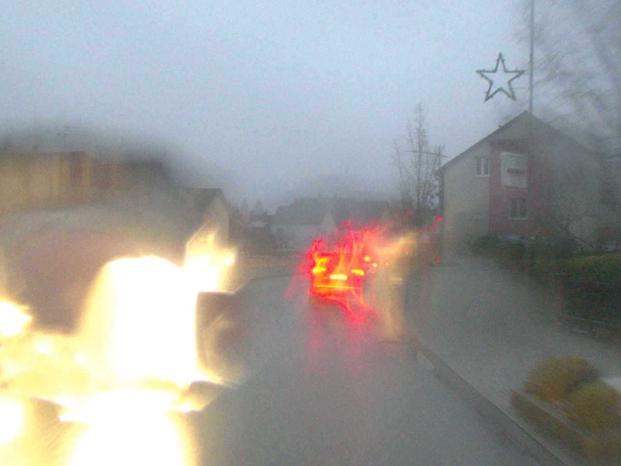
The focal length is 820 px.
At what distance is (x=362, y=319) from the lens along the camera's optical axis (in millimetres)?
24820

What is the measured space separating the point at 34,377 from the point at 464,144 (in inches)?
1859

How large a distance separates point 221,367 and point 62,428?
3.85 metres

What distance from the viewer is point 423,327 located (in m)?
17.7

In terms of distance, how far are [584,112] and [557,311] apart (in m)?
13.1

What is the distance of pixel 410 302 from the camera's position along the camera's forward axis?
81.5 feet

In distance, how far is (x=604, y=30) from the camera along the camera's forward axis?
23.9 feet

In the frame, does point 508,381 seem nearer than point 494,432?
No

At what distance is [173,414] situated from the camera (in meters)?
7.59

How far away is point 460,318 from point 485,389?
1027cm

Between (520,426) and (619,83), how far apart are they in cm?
313

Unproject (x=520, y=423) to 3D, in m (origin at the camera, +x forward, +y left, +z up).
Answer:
(7.54, -1.95, -1.69)

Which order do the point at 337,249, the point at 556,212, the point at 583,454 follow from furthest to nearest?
the point at 337,249 → the point at 556,212 → the point at 583,454

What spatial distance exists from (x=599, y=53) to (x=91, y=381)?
22.3 ft

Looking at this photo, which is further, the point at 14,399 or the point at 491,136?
the point at 491,136

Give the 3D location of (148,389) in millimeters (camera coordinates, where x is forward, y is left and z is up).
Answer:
(10158, 2016, -1863)

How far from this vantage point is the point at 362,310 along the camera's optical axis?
24803 millimetres

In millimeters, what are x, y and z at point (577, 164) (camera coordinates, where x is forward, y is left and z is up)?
(7366, -2403, 588)

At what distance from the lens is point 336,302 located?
2478 cm

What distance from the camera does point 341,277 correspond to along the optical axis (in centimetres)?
2494

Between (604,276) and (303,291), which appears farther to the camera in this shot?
(303,291)

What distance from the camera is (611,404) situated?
22.1 feet

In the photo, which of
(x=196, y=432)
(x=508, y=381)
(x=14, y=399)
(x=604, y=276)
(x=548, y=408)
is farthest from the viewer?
(x=604, y=276)
